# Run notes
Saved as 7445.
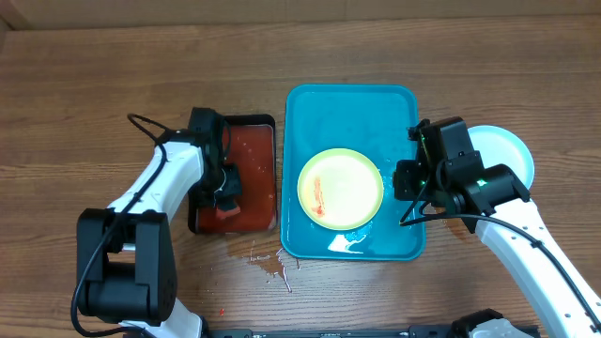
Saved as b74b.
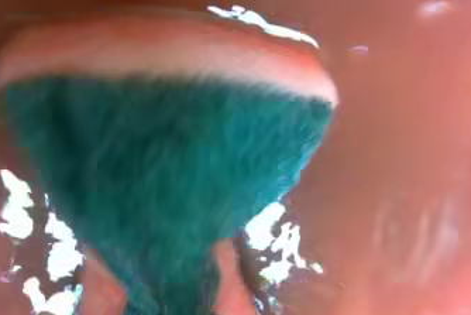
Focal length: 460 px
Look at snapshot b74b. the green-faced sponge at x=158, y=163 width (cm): 5.9
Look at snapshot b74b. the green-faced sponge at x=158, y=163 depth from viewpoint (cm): 8.8
